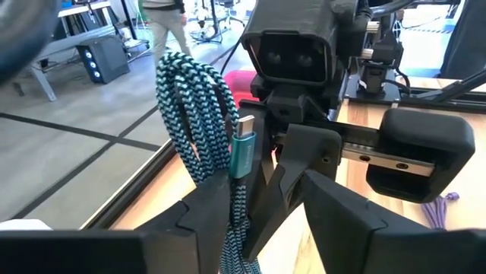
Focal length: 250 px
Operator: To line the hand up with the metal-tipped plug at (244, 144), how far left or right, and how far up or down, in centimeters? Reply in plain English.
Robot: For the TCP to aim directly at the metal-tipped plug at (244, 144), the required in-plane correction is 1.0cm left and 1.8cm up.
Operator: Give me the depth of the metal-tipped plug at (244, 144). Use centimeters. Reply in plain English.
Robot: In this image, the depth of the metal-tipped plug at (244, 144) is roughly 10.4cm.
